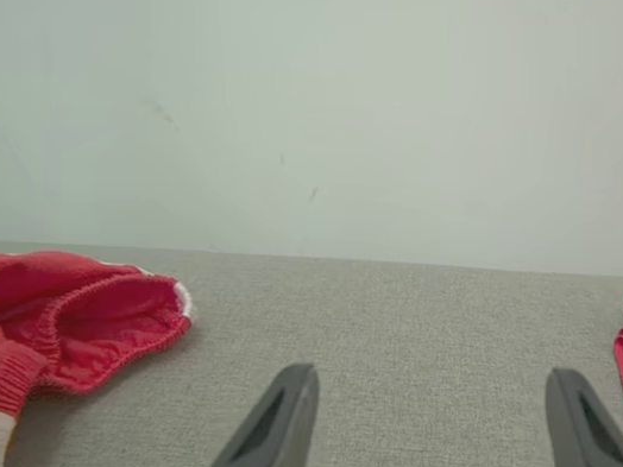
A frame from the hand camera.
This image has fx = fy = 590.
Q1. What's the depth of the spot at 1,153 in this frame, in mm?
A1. 759 mm from the camera.

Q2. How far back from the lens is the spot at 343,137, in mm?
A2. Maybe 662 mm.

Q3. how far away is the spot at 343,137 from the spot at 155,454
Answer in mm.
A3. Best guess: 457 mm.

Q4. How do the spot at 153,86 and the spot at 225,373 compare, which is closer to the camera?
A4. That's the spot at 225,373.

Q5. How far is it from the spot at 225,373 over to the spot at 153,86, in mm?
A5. Somewhere around 453 mm.

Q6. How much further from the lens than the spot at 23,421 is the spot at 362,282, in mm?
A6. The gap is 112 mm.

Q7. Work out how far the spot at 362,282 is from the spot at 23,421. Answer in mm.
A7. Looks like 209 mm.

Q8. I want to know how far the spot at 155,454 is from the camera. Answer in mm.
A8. About 265 mm from the camera.

